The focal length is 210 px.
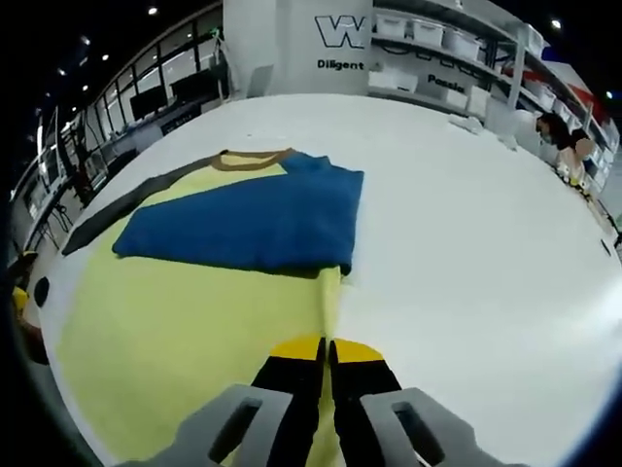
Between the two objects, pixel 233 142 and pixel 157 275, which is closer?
pixel 157 275

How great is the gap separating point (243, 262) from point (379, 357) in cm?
11.9

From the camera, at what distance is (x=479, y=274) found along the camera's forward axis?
0.146m

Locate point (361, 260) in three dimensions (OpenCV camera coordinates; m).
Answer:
(0.030, 0.013, 0.160)

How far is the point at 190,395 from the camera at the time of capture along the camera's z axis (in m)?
0.086

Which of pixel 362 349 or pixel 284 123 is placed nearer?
pixel 362 349

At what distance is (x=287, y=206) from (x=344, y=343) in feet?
0.430

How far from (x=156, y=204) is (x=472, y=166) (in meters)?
0.527

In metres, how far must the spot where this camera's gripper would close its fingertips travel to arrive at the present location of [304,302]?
0.029

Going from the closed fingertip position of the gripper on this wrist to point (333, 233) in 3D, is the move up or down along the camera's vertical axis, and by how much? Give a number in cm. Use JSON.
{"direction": "up", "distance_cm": 6.4}

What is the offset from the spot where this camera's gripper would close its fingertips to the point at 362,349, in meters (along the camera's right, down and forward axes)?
(0.008, -0.003, -0.038)

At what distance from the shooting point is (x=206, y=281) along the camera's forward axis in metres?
0.144

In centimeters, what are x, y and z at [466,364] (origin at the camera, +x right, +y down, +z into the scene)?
(10.2, 8.5, 9.9)

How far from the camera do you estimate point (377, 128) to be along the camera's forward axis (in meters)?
0.379

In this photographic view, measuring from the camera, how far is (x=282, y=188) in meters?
0.206

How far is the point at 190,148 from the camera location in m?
0.355

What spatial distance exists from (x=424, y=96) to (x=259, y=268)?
205.7cm

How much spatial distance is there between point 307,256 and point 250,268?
0.153 ft

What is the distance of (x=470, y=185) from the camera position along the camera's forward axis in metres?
0.245

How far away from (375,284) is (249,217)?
0.411 feet

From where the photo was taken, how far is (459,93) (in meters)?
1.257

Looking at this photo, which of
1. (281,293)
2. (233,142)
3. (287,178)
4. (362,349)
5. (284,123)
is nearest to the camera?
(362,349)

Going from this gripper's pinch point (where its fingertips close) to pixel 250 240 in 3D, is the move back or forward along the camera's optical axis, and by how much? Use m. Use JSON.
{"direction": "forward", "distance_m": 0.036}

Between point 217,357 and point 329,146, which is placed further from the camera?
point 329,146

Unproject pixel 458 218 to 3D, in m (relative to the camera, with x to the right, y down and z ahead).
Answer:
(0.153, -0.029, 0.195)

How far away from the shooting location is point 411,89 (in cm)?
145.2

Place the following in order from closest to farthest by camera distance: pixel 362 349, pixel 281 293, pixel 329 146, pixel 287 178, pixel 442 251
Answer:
pixel 362 349
pixel 281 293
pixel 442 251
pixel 287 178
pixel 329 146
